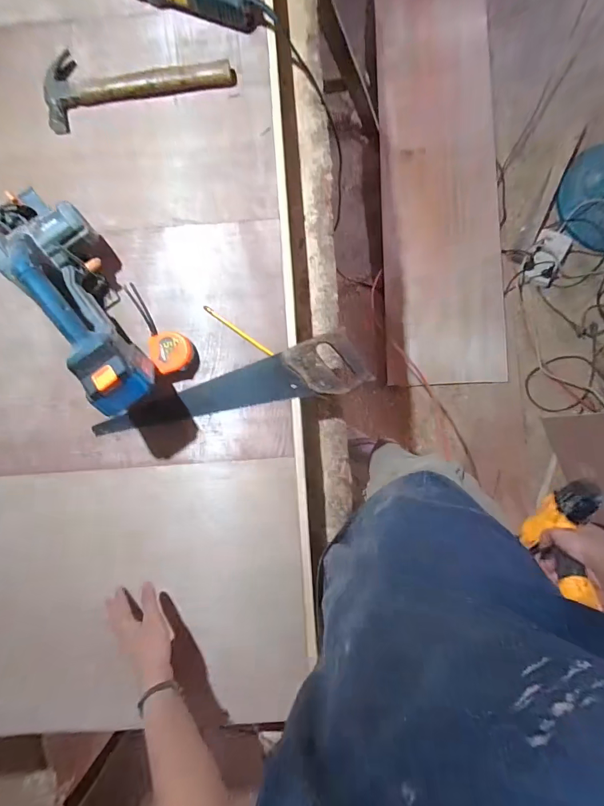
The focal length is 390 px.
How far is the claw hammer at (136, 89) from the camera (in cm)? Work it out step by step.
Edges: (48, 115), (230, 63)
Real size across the view ≈ 34.2 cm
Apparent size = √((230 − 48)² + (115 − 63)²) = 189 px
Distance = focal length × real size / apparent size = 390 × 34.2 / 189 = 70.6 cm
